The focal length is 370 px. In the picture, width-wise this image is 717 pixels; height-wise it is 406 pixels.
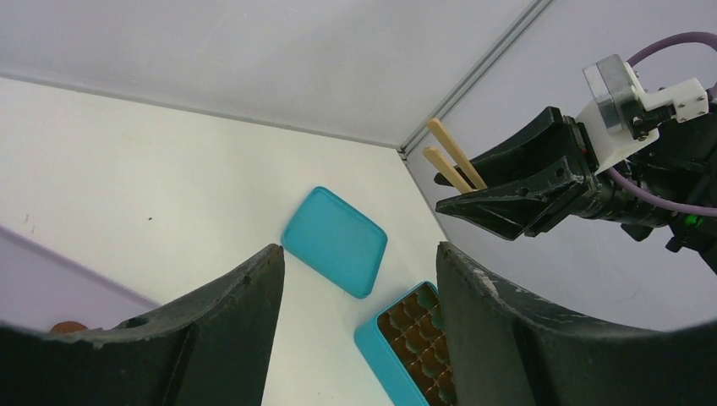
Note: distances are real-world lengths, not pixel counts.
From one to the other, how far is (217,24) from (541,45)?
2.280 ft

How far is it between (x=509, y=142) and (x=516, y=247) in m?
0.61

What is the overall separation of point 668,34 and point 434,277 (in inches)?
25.07

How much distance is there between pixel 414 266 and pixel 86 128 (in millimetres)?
617

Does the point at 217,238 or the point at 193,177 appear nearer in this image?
the point at 217,238

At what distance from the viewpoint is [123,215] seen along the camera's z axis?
485 millimetres

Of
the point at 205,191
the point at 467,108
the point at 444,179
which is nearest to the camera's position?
the point at 444,179

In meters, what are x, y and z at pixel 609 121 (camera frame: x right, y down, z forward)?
(0.169, -0.057, 0.249)

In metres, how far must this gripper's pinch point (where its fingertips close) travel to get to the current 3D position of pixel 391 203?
0.72

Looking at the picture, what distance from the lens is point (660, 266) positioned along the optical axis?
671 millimetres

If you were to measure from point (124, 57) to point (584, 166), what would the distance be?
66.0 centimetres

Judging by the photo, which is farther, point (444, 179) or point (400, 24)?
point (400, 24)

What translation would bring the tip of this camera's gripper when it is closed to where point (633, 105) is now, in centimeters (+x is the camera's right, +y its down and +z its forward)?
(17.8, -8.3, 8.6)

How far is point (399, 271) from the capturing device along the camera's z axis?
0.73m

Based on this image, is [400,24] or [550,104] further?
[550,104]

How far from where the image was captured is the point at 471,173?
33.8 cm

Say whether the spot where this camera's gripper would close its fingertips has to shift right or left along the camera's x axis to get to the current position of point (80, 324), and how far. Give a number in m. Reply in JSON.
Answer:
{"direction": "left", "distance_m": 0.297}

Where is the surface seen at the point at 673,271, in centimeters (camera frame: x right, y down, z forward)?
(56.2, 12.2, 65.7)

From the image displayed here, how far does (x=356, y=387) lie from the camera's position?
52.6 cm

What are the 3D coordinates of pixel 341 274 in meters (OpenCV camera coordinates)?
(-0.040, 0.122, 0.638)

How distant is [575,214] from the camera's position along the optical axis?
31.0 cm

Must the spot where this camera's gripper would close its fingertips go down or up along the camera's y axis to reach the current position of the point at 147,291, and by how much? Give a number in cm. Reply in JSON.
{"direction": "down", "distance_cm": 8.8}

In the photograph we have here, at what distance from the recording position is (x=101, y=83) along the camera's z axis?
0.59m

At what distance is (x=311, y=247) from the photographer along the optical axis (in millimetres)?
637

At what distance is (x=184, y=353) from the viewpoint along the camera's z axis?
64 mm

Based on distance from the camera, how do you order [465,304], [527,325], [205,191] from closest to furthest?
[527,325] < [465,304] < [205,191]

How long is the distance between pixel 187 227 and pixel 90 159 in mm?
160
